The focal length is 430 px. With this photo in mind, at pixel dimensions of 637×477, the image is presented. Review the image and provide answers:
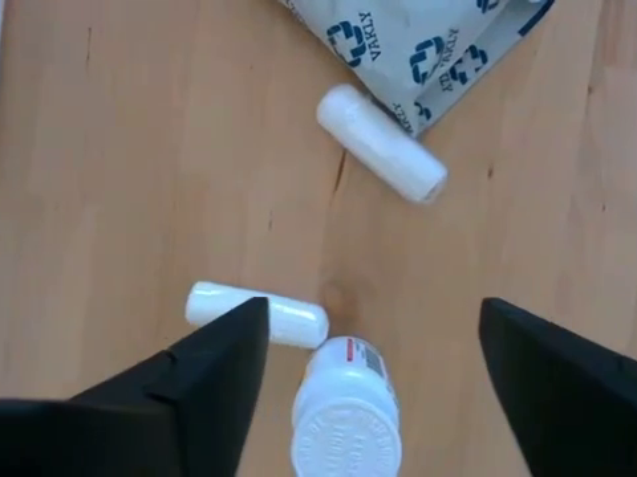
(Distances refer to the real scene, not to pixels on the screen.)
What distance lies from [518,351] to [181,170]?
0.669ft

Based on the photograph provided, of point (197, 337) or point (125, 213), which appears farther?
point (125, 213)

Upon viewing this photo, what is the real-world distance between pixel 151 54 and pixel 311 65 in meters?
0.091

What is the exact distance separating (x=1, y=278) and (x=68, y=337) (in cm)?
5.0

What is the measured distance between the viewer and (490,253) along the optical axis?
0.771 feet

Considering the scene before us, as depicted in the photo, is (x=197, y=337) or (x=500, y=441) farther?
(x=500, y=441)

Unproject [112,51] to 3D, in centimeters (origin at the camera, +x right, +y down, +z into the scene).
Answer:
(-11.8, -10.8, 24.6)

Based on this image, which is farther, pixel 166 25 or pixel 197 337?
pixel 166 25

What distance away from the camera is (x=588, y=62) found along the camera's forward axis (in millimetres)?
240

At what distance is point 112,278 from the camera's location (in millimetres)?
237

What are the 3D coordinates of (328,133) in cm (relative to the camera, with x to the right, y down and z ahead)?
(0.6, -5.9, 24.0)

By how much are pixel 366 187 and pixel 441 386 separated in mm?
116

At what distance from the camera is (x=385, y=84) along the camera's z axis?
0.214m

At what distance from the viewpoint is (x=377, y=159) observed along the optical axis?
22.2cm

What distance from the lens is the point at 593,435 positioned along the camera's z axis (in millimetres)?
64

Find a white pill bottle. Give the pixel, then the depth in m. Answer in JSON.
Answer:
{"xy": [345, 424], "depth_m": 0.155}

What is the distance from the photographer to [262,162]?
0.787 feet

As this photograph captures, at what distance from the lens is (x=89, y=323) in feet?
0.775
